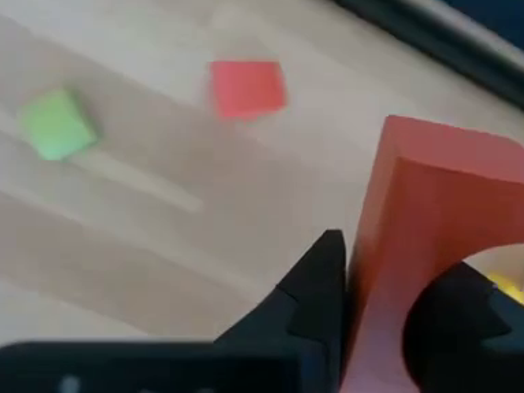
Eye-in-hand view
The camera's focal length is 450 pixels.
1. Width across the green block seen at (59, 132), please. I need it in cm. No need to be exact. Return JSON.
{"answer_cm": 4}
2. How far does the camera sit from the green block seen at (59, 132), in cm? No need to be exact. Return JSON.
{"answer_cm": 26}
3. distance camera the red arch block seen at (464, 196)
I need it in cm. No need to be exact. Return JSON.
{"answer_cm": 7}
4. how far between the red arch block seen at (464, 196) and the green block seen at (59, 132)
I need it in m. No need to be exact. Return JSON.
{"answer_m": 0.26}
